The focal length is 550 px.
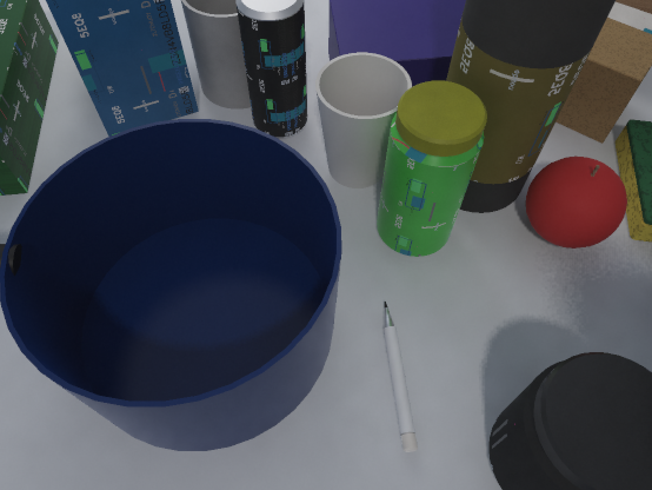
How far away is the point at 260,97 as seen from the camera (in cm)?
48.3

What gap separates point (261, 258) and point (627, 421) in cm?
27.7

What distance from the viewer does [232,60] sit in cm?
49.7

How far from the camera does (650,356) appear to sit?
41.1 cm

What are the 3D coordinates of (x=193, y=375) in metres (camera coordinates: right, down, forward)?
(-0.096, 0.094, 0.396)

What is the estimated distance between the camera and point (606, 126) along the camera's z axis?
0.509m

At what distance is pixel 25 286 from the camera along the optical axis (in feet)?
1.099

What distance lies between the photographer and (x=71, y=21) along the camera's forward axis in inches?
16.62

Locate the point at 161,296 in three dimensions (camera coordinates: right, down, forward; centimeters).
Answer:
(-12.9, 4.0, 43.0)

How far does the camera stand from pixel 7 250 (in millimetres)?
322

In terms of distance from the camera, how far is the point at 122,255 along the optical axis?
0.449 metres

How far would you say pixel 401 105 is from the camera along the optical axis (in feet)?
1.171

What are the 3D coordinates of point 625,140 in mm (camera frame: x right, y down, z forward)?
(270, -94, 501)
